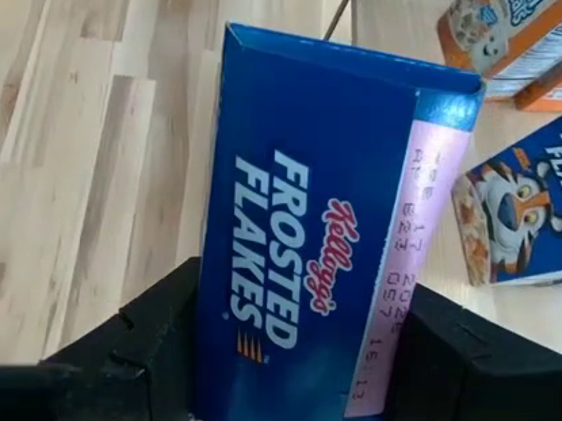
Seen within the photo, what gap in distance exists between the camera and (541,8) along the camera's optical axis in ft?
0.883

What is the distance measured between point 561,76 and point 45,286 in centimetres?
42.8

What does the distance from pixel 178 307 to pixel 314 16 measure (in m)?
0.515

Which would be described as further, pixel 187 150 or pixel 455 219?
pixel 187 150

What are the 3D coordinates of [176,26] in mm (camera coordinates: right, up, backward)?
(-117, 206, -475)

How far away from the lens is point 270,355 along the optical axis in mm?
78

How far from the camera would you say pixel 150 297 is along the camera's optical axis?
0.262 feet

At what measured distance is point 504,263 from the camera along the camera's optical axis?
0.263 metres

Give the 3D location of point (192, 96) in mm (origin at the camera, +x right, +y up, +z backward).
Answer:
(-93, 120, -453)

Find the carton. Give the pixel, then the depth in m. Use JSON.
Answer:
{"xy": [320, 306], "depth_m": 0.076}

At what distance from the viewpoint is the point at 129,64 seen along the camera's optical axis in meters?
0.447

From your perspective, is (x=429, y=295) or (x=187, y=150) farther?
(x=187, y=150)

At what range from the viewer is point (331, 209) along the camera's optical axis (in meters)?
0.072

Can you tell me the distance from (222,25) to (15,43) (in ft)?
0.728

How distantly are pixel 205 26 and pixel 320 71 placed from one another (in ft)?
1.530

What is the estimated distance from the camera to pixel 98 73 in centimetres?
43.6

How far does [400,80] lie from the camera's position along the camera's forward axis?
0.222 feet

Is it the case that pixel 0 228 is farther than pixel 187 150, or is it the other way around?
pixel 187 150
